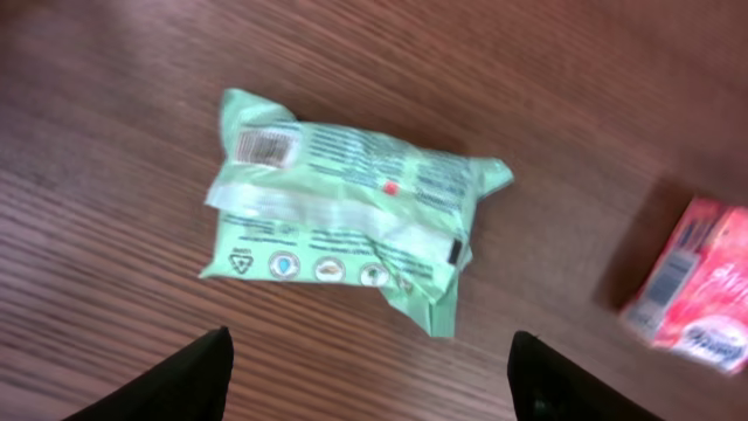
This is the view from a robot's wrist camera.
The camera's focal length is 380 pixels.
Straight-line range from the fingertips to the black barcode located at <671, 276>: 16.8 cm.
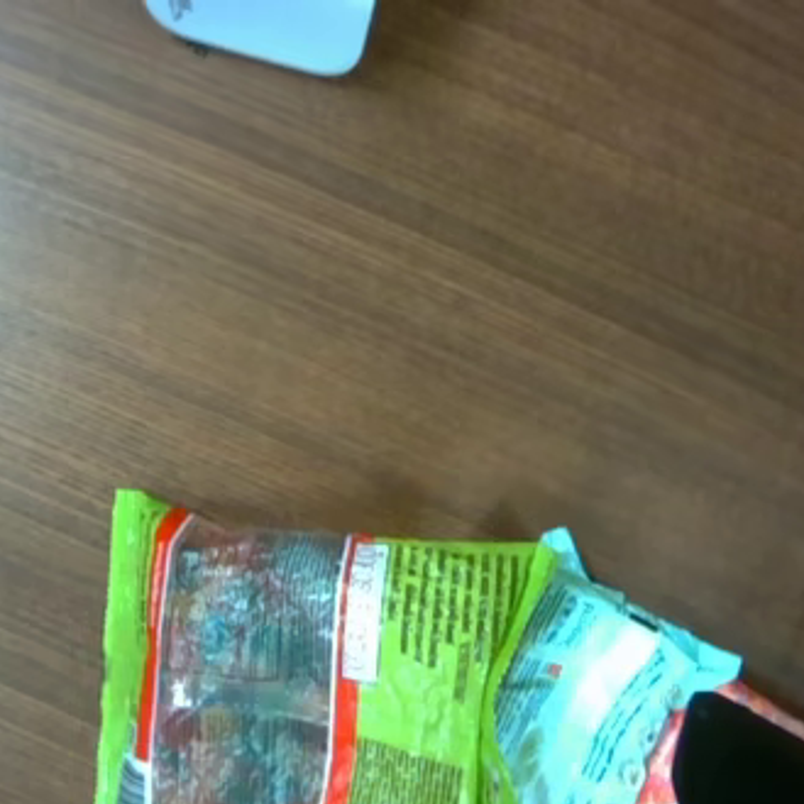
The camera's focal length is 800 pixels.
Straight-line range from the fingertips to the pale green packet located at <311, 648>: 18.0 cm.
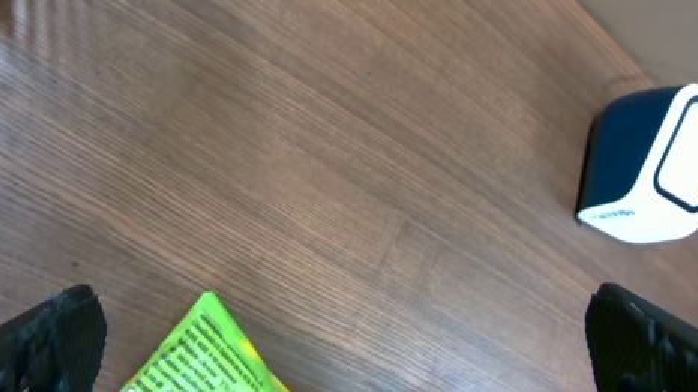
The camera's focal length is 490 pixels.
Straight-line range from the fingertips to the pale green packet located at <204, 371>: 17.0 cm.
